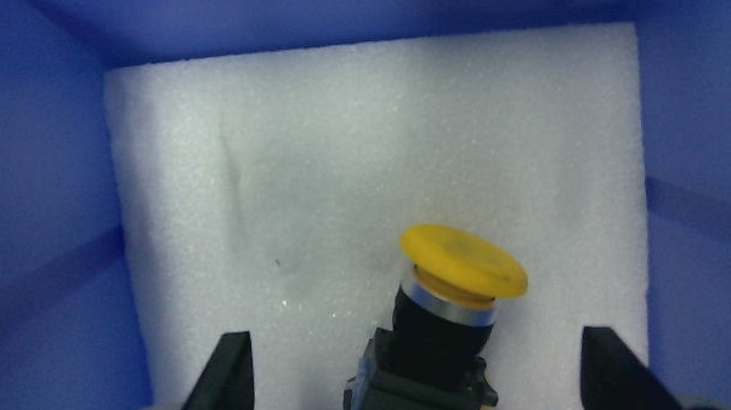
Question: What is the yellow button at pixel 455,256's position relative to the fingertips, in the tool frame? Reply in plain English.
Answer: 0.4in right, 1.1in up and 0.1in back to reach the yellow button at pixel 455,256.

